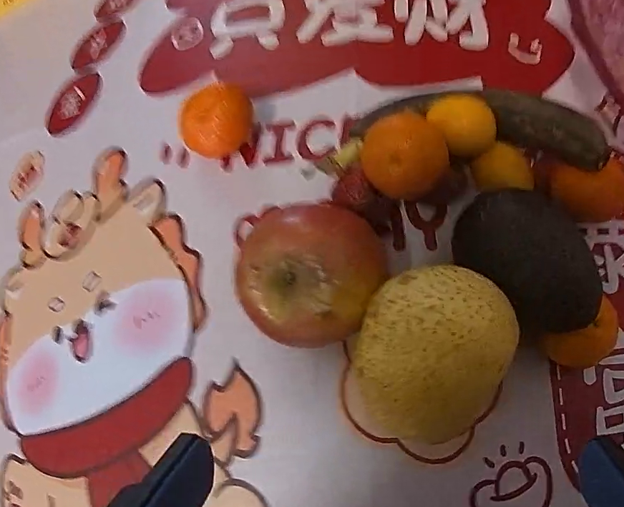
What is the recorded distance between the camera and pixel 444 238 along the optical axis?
0.740ft

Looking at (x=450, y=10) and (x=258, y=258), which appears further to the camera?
(x=450, y=10)

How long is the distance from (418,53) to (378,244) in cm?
16.0

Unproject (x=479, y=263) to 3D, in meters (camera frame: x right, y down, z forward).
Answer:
(0.069, 0.003, 0.174)

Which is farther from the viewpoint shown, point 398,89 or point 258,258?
point 398,89

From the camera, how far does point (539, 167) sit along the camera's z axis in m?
0.217

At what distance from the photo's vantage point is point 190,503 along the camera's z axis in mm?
96

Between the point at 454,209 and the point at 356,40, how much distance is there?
145 millimetres

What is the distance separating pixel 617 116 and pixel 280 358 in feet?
0.877

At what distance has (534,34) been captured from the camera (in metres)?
0.269

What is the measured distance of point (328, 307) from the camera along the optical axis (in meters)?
0.171

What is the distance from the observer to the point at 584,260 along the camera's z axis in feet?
0.509

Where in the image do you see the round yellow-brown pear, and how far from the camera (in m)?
(435, 354), 0.143 m

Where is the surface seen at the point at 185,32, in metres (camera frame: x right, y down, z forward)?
(-0.107, -0.179, 0.314)

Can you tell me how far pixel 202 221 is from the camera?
0.251 metres

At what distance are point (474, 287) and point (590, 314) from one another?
0.179 ft

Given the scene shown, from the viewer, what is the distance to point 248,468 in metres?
0.202

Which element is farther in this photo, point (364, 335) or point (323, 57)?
point (323, 57)

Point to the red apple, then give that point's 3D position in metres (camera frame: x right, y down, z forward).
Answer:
[310, 274], at (-0.001, 0.008, 0.173)
